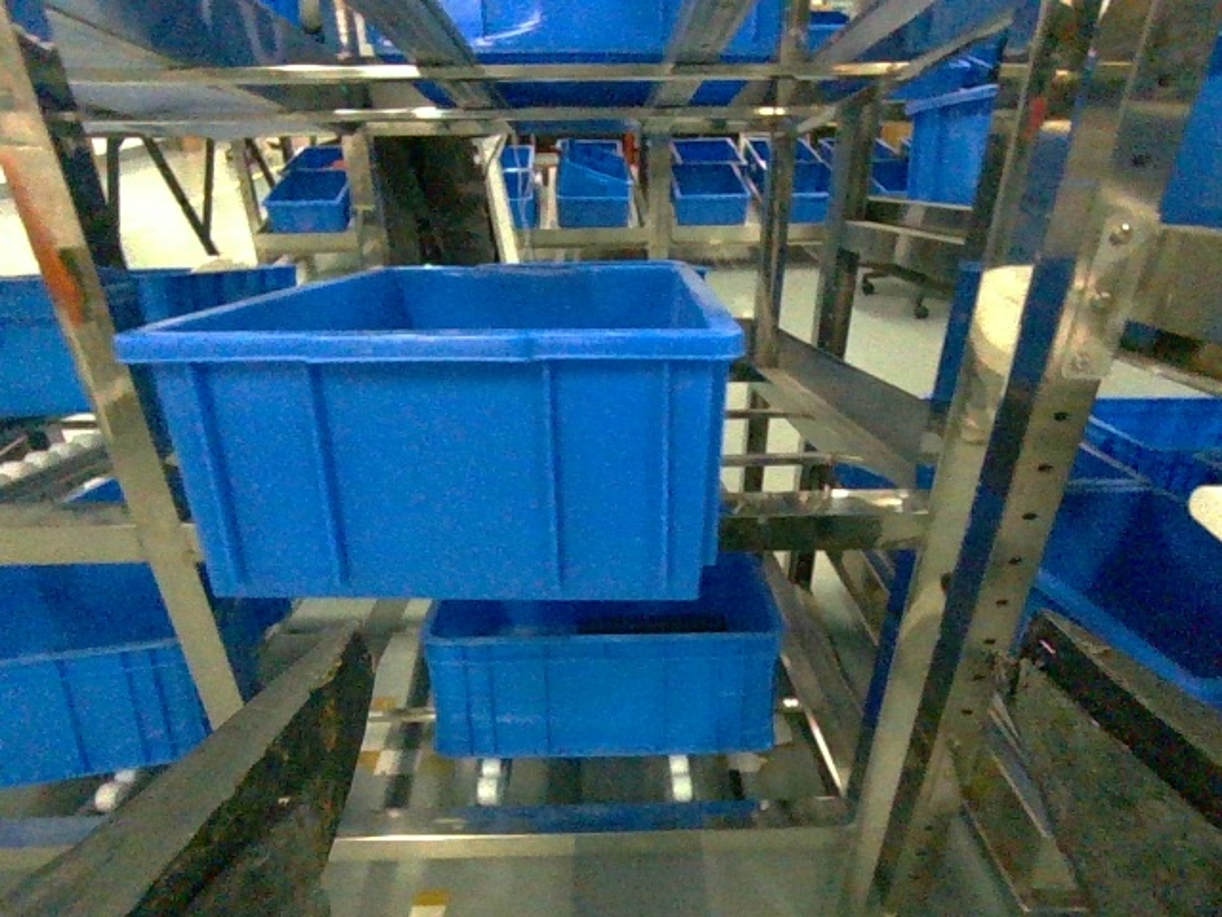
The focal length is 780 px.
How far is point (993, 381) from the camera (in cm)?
58.5
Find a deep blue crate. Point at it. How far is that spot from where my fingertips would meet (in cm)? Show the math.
Where the fingertips would meet: pixel (696, 657), depth ≈ 10.0 cm
Deep blue crate: pixel (537, 679), depth ≈ 88.4 cm
Ahead = object depth - fingertip depth = 88.4 - 10.0 = 78.4 cm
Right of the fingertips ≈ -11.2 cm
Down from the fingertips ≈ 20.2 cm
Distance = sqrt(ahead^2 + right^2 + down^2) = sqrt(78.4^2 + (-11.2)^2 + 20.2^2) = 81.7 cm
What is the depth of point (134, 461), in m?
0.57
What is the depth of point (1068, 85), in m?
0.50
